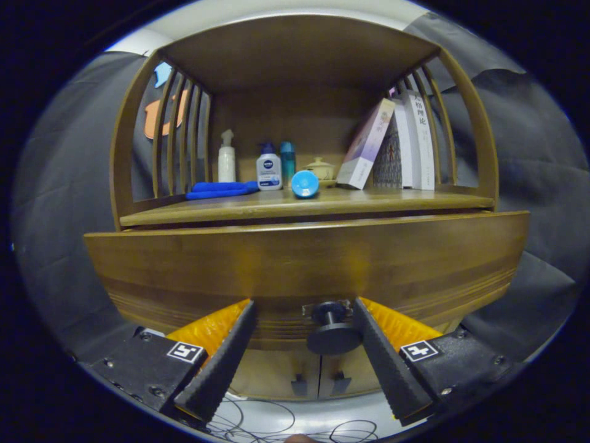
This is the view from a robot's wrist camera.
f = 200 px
Input: Depth-wise, which is further back, the blue cylinder at x=305, y=183 or the point at x=386, y=157?
Output: The point at x=386, y=157
Input: Give the depth of the point at x=278, y=266 relative to the camera. Give it in cm.
Output: 13.6 centimetres
Input: What's the distance to the folded blue cloth at x=217, y=189 from the camera position, in cm?
Output: 37.6 centimetres
Input: Tell me the distance from the viewpoint to the point at x=241, y=246. Give it in cm.
Output: 13.4 centimetres
Input: How far off is the point at x=244, y=136 from whoever took this picture, in cm?
Output: 48.5 centimetres
